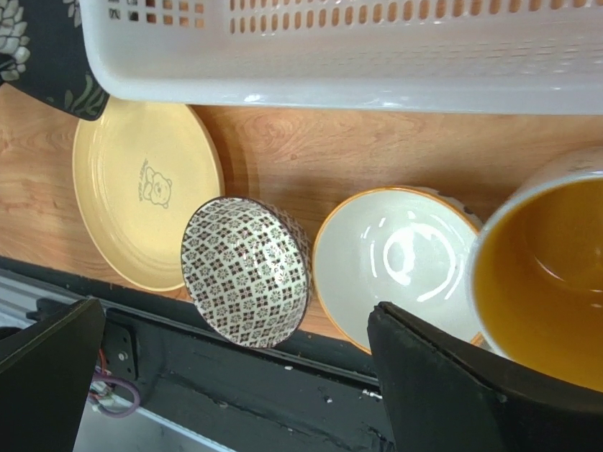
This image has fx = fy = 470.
**To line up the gripper with the yellow-inside mug, which way, left or right, should the gripper be moved in the camera's view? Format: JSON**
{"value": "right"}

**Suppose the yellow-inside mug moved straight down the image without any sideways drift. Would it end up in the left half of the frame? Format: JSON**
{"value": "no"}

**If you cut the photo in half but wanted to keep the part of the yellow plate located at x=142, y=184, which half would you throw away, left or right? Format: JSON**
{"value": "right"}

